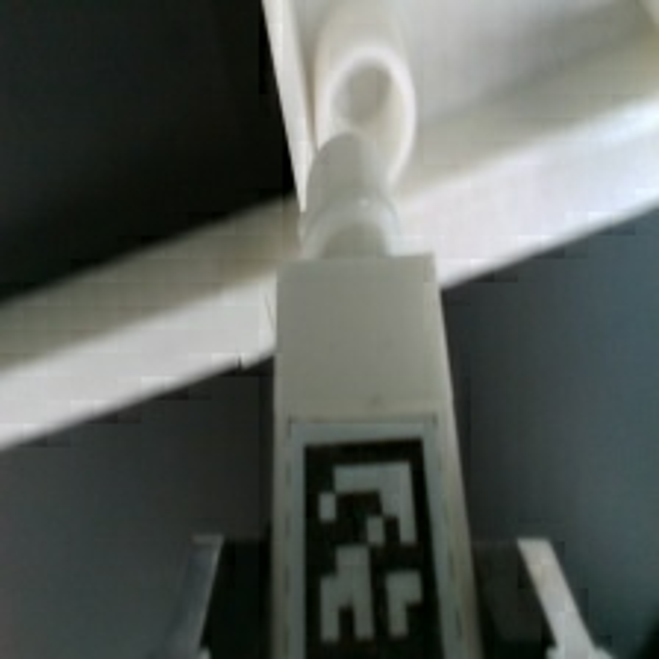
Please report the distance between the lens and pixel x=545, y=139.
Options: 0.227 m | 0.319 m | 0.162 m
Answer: 0.162 m
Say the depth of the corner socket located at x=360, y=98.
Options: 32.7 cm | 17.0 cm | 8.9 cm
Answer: 17.0 cm
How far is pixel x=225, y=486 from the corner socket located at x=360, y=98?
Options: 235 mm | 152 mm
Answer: 152 mm
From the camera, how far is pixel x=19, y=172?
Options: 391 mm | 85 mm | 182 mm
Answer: 182 mm
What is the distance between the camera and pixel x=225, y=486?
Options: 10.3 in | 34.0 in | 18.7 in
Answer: 10.3 in
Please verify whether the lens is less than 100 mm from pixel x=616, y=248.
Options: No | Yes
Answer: No
